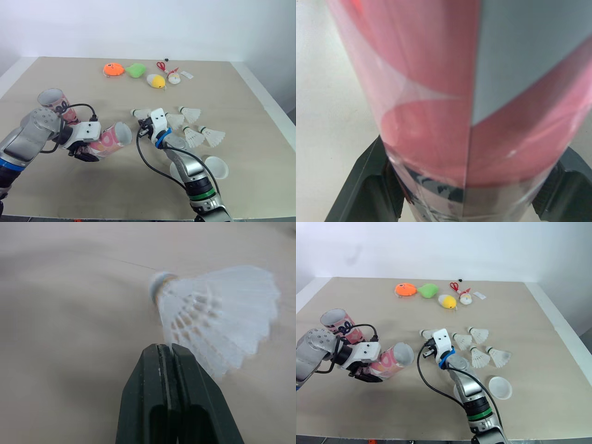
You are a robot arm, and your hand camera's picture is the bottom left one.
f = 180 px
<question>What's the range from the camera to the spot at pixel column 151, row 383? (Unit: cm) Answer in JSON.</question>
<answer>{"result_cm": 6.1}</answer>
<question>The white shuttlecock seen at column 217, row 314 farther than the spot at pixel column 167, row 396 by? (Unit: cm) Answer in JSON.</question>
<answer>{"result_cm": 6.9}</answer>
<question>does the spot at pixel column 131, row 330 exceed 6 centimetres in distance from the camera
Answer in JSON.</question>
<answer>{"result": true}</answer>
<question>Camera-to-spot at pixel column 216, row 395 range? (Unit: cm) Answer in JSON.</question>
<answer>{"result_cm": 6.1}</answer>
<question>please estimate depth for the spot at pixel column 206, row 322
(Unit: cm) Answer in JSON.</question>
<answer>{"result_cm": 12.6}</answer>
